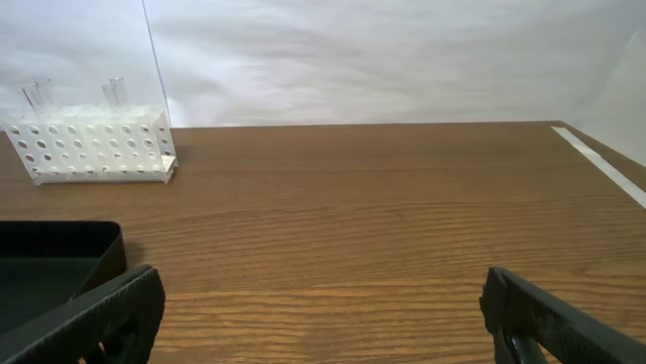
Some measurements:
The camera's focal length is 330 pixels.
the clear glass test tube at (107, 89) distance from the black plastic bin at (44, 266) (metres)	0.217
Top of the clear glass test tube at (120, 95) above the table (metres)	0.131
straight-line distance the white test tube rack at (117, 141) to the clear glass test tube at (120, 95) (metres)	0.059
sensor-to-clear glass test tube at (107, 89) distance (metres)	0.409
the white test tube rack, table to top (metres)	0.105
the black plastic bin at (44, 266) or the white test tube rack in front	black plastic bin
